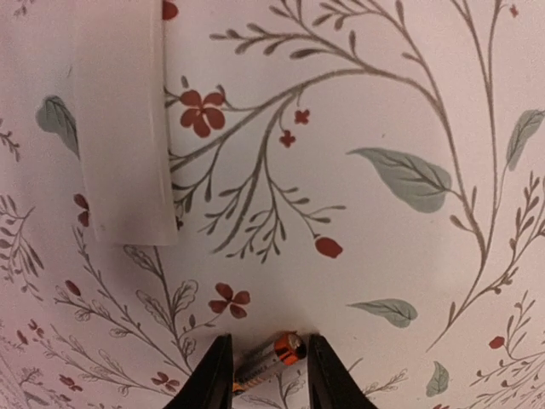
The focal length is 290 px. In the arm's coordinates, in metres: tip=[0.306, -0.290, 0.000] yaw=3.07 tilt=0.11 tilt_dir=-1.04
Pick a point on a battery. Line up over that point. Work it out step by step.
Battery: pixel (267, 361)
Where the gripper would land: (271, 350)
Gap right in the image ~ -0.001 m
Gap up in the image ~ -0.003 m
Image right, in the arm's axes = (cos(yaw), sin(yaw)) = (cos(3.07), sin(3.07)) = (-0.997, 0.072)
Image up, in the arm's axes = (-sin(yaw), cos(yaw)) = (-0.072, -0.997)
Move = gap right * image right + gap up * image up = -0.001 * (-0.997, 0.072) + (-0.003) * (-0.072, -0.997) = (0.001, 0.003) m
Target = tip + move = (0.306, -0.290) + (0.001, 0.003) = (0.307, -0.287) m
Distance to move = sqrt(0.001**2 + 0.003**2) = 0.003 m
Already lined up (within 0.02 m)? 0.003 < 0.02, so yes
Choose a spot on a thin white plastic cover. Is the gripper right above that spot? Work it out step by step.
Thin white plastic cover: pixel (117, 66)
Where the gripper would land: (271, 350)
Gap right in the image ~ -0.042 m
Gap up in the image ~ 0.093 m
Image right, in the arm's axes = (cos(yaw), sin(yaw)) = (cos(3.07), sin(3.07)) = (-0.997, 0.072)
Image up, in the arm's axes = (-sin(yaw), cos(yaw)) = (-0.072, -0.997)
Move = gap right * image right + gap up * image up = -0.042 * (-0.997, 0.072) + 0.093 * (-0.072, -0.997) = (0.035, -0.096) m
Target = tip + move = (0.306, -0.290) + (0.035, -0.096) = (0.341, -0.386) m
Distance to move = sqrt(0.035**2 + (-0.096)**2) = 0.102 m
Lined up (within 0.02 m)? 0.102 >= 0.02, so no
